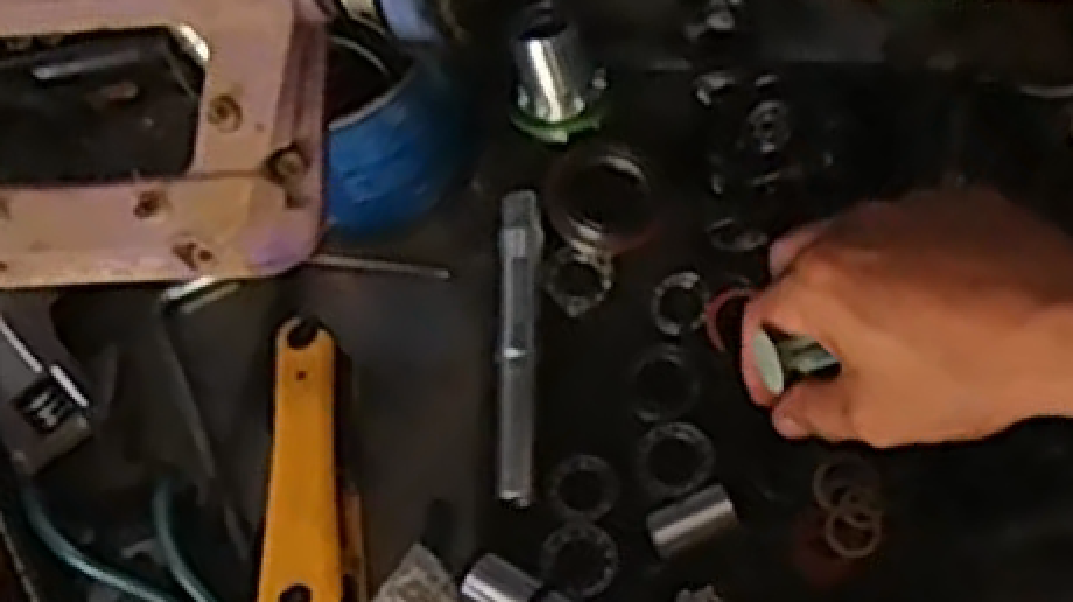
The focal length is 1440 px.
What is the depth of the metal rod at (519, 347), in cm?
57.2
